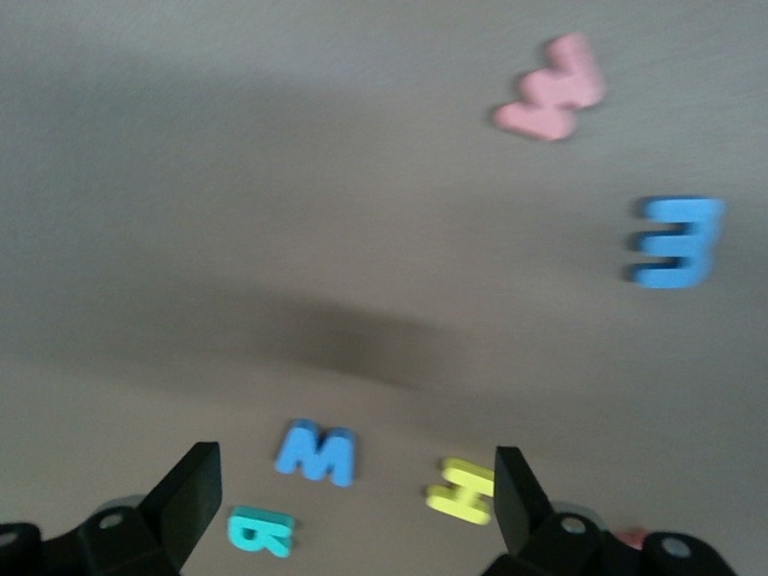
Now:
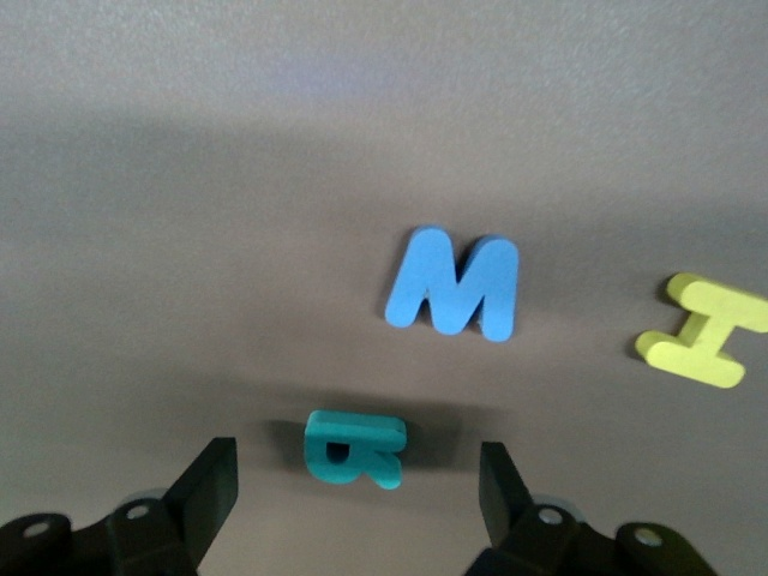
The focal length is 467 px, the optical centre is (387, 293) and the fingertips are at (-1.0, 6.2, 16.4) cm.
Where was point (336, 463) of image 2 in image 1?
[248, 539]
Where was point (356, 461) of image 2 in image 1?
[260, 540]
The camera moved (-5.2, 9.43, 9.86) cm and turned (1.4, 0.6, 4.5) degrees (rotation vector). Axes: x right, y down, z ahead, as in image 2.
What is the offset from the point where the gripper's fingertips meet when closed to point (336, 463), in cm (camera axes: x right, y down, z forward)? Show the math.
In image 1: (248, 539)
Lens distortion: small
Corrected for the turn = (248, 539) rotated by (-1.4, -0.6, -4.5) degrees = (261, 565)
Parallax in y = 565 − 463 = 102 px
Pixels from centre = 565 − 293 = 272 px
Depth = (focal length × move down − pixels from centre × move ahead) ÷ parallax = (467 × 9.43 − 272 × 9.86) ÷ 102 = (4403.81 − 2681.92) ÷ 102 = 1721.89 ÷ 102 = 16.9 cm
Right of the camera = (x − centre x) × depth ÷ focal length = (336 − 387) × 16.9 ÷ 467 = -1.8 cm
Down from the camera = (y − centre y) × depth ÷ focal length = (463 − 293) × 16.9 ÷ 467 = 6.2 cm
From the fingertips = (right, down, depth) − fingertips = (-1.8, 6.2, 16.9) − (-1.0, 6.2, 16.4) = (-0.8, 0.0, 0.5) cm
Between the fingers? yes
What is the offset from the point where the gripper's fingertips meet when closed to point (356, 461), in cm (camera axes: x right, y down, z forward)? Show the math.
In image 1: (260, 540)
Lens distortion: small
Corrected for the turn = (260, 540) rotated by (-1.4, -0.6, -4.5) degrees = (274, 565)
Parallax in y = 565 − 461 = 104 px
Pixels from centre = 565 − 293 = 272 px
Depth = (focal length × move down − pixels from centre × move ahead) ÷ parallax = (467 × 9.43 − 272 × 9.86) ÷ 104 = (4403.81 − 2681.92) ÷ 104 = 1721.89 ÷ 104 = 16.6 cm
Right of the camera = (x − centre x) × depth ÷ focal length = (356 − 387) × 16.6 ÷ 467 = -1.1 cm
Down from the camera = (y − centre y) × depth ÷ focal length = (461 − 293) × 16.6 ÷ 467 = 6.0 cm
From the fingertips = (right, down, depth) − fingertips = (-1.1, 6.0, 16.6) − (-1.0, 6.2, 16.4) = (-0.1, -0.2, 0.2) cm
Between the fingers? yes
